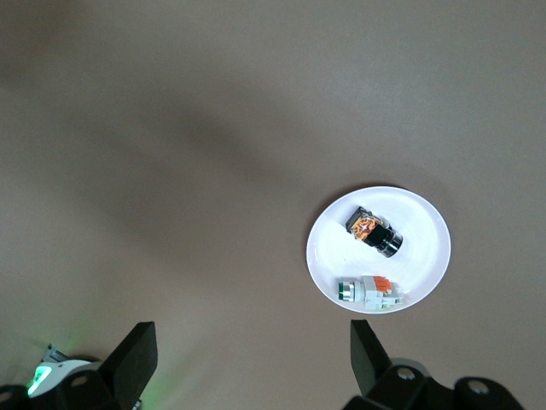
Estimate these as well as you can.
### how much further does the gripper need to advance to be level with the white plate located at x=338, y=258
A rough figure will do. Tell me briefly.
Approx. 29 cm.

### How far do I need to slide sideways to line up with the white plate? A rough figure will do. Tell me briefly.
Should be 10 cm to the right.

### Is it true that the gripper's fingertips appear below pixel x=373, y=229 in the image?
Yes.

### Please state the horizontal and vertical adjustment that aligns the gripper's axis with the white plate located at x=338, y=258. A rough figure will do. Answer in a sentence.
Move 10 cm to the right and 5 cm down.

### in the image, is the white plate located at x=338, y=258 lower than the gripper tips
No.

